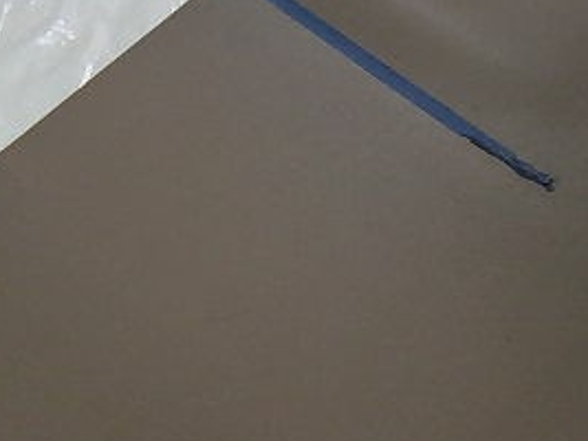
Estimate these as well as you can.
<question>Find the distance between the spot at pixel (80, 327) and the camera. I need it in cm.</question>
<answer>Approximately 54.2 centimetres.</answer>
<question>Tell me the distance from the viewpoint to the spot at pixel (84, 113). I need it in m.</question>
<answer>Approximately 0.614 metres.</answer>
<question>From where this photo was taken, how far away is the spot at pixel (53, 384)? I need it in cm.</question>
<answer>Approximately 52.7 centimetres.</answer>
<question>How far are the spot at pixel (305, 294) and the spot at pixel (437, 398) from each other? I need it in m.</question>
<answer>Approximately 0.088 metres.</answer>
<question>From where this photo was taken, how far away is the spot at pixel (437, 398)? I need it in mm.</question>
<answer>Approximately 495 millimetres.</answer>
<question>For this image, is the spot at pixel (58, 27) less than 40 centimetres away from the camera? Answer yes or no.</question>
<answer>No.</answer>
